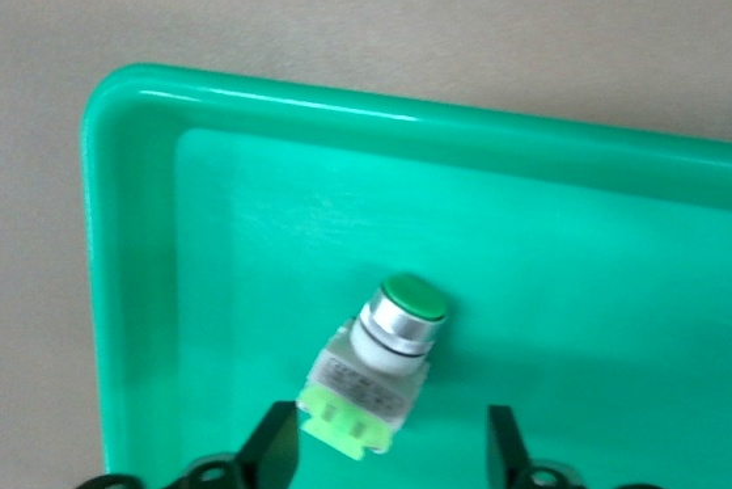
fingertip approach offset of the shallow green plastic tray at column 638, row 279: 0.016 m
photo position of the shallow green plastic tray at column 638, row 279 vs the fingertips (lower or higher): higher
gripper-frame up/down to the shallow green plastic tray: up 0.053 m
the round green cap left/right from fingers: right 0.007 m
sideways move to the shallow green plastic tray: right 0.085 m
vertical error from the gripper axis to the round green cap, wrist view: up 0.047 m
